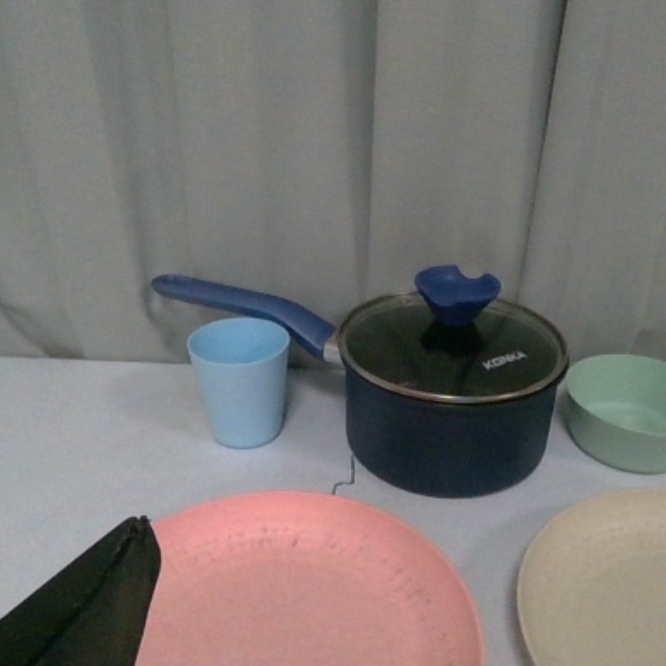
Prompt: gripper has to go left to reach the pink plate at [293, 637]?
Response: yep

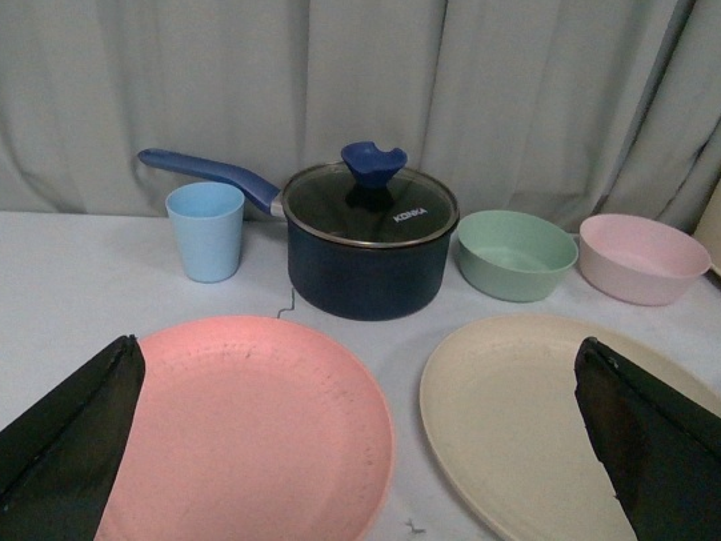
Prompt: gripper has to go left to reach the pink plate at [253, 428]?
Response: yep

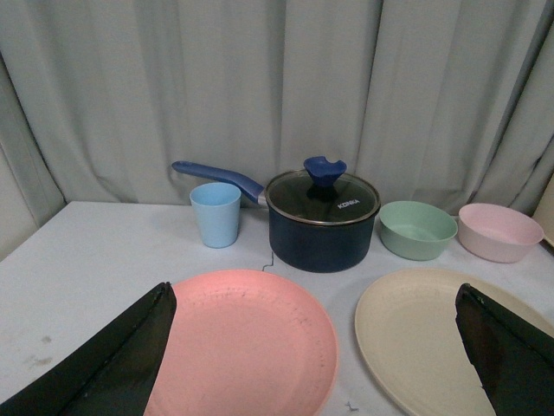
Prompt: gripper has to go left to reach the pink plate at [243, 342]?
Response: yep

